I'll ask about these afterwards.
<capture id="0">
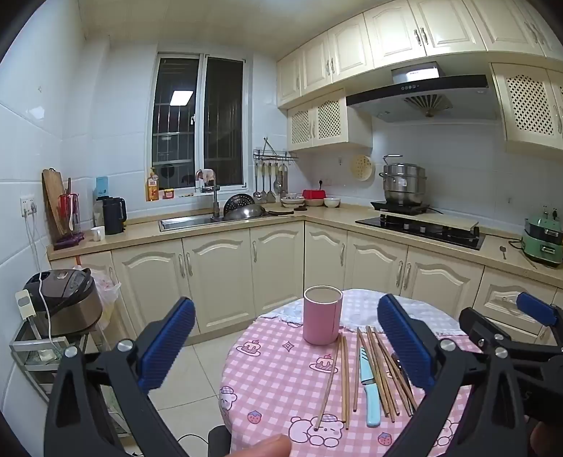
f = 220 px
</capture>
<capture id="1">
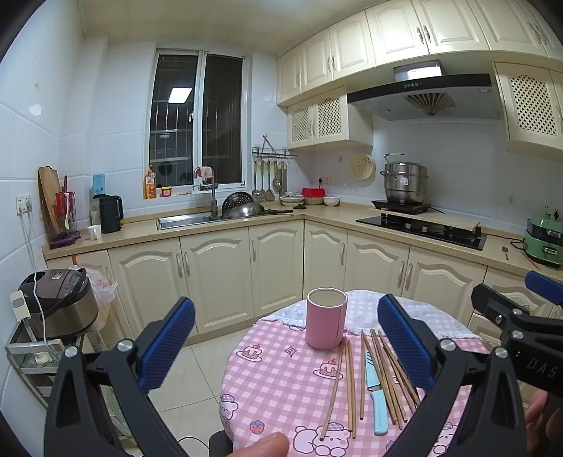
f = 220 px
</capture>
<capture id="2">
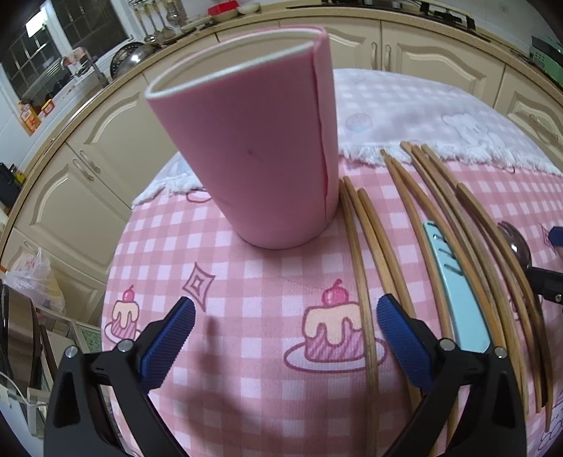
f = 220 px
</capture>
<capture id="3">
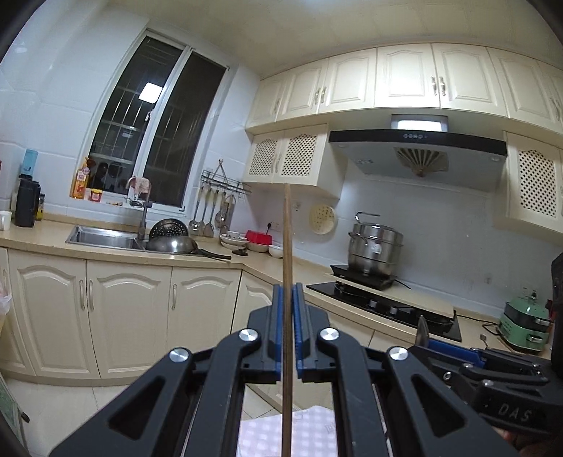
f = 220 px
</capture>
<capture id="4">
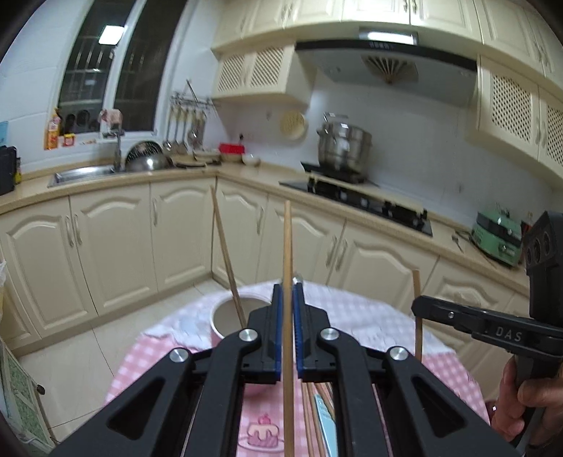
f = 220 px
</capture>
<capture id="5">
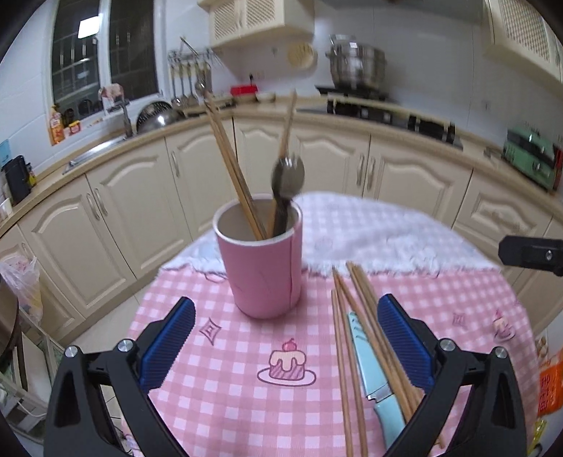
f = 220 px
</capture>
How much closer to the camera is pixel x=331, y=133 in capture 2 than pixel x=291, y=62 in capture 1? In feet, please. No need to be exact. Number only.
5
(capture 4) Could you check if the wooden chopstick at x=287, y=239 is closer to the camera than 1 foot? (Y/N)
Y
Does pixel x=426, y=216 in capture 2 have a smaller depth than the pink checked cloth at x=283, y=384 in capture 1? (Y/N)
Y
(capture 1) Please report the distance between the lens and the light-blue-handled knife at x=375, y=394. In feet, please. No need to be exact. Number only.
1
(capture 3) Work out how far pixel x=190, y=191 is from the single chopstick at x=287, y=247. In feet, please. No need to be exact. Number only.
5
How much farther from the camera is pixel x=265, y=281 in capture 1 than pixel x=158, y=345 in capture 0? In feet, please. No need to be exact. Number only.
5
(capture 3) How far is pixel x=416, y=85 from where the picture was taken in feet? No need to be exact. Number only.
3
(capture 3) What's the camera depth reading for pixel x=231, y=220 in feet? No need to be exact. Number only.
6
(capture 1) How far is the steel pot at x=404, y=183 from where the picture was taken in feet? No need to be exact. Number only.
4
